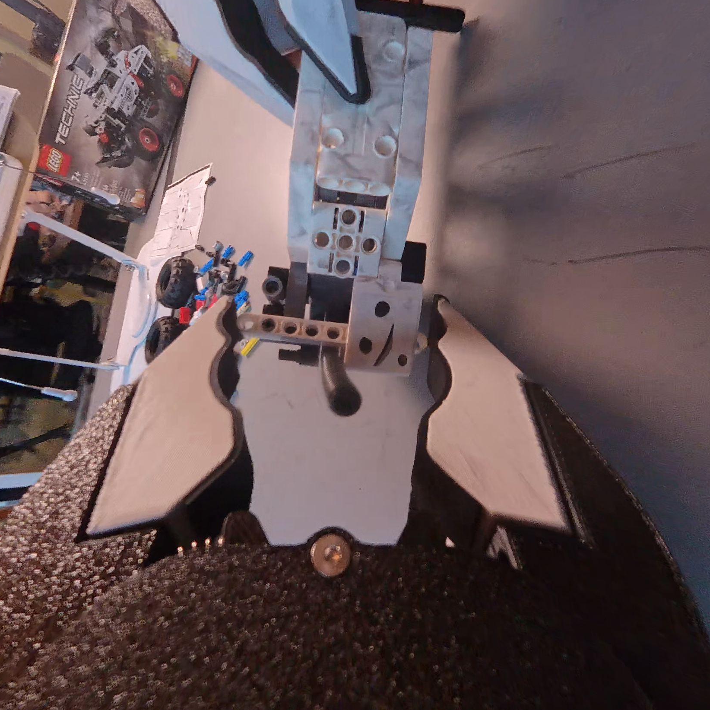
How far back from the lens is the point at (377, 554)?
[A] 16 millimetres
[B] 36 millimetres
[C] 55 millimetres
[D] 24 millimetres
[C] 55 millimetres
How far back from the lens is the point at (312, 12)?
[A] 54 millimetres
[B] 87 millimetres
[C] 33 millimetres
[B] 87 millimetres
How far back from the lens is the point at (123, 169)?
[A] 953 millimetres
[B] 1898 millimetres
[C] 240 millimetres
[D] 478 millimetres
[D] 478 millimetres
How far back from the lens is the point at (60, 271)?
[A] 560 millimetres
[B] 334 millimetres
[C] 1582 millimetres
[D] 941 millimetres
[C] 1582 millimetres
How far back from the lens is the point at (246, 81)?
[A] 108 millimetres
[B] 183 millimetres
[A] 108 millimetres
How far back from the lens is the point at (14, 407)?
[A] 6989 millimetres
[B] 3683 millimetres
[B] 3683 millimetres
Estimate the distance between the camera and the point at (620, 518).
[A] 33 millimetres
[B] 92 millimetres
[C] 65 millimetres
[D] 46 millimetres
[C] 65 millimetres
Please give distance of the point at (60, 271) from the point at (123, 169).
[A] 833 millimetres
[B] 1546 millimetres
[B] 1546 millimetres
